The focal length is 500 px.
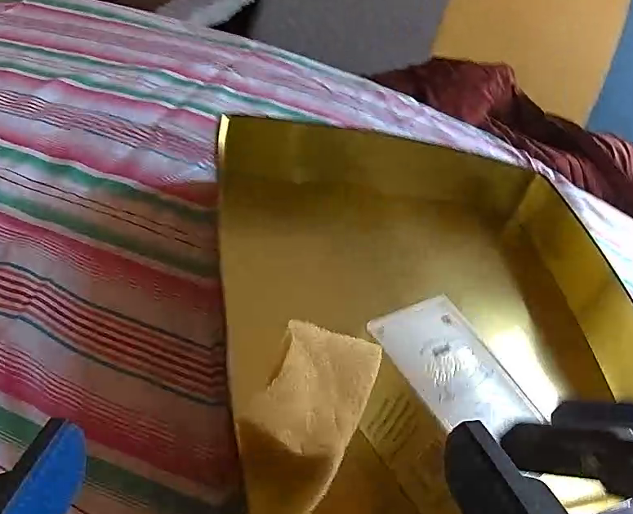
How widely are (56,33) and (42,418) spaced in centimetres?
47.8

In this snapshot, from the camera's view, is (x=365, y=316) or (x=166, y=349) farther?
(x=365, y=316)

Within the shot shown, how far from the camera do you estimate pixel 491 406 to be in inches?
7.43

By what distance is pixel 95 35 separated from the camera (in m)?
0.493

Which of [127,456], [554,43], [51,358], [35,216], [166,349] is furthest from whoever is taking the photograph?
[554,43]

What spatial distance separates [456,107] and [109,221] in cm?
49.7

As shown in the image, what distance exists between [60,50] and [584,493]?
58.7 cm

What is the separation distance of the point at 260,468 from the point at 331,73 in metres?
0.482

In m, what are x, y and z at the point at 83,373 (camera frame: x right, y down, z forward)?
(-0.107, 0.054, 0.209)

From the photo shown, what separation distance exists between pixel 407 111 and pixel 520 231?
0.641ft

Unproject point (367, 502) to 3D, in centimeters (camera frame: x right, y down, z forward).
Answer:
(2.5, 10.7, 20.2)

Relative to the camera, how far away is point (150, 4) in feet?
4.180

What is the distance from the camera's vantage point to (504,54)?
0.939 metres

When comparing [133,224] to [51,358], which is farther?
[133,224]

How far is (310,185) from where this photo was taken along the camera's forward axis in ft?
1.190

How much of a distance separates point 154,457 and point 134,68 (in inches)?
15.32

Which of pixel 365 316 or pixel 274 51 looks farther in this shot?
pixel 274 51

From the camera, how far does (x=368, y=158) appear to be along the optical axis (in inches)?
14.30

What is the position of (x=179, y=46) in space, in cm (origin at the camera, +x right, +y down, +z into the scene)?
(-14.8, -23.8, 51.3)

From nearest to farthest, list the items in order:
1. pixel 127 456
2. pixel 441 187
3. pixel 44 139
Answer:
pixel 127 456 → pixel 44 139 → pixel 441 187

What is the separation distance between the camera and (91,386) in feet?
0.675

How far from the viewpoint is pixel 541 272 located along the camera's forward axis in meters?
0.379

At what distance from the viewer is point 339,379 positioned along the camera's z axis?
6.52 inches
